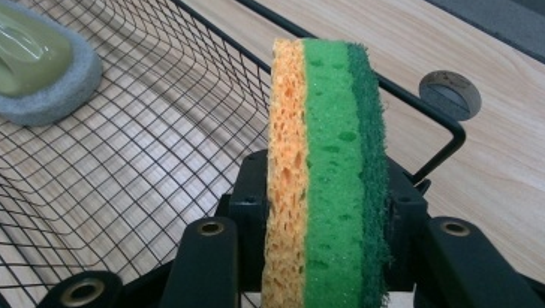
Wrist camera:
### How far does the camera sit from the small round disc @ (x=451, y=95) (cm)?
25.9 cm.

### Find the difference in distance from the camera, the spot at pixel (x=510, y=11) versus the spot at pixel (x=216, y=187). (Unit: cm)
88.6 cm.

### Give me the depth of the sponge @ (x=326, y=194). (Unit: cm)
6.7 cm.

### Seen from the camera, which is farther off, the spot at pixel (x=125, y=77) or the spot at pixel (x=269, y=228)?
The spot at pixel (x=125, y=77).

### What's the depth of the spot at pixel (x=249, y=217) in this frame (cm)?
7.5 cm.

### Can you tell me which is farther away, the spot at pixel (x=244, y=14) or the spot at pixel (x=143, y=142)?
The spot at pixel (x=244, y=14).

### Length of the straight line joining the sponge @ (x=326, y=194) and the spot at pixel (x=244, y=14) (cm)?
25.9 cm.

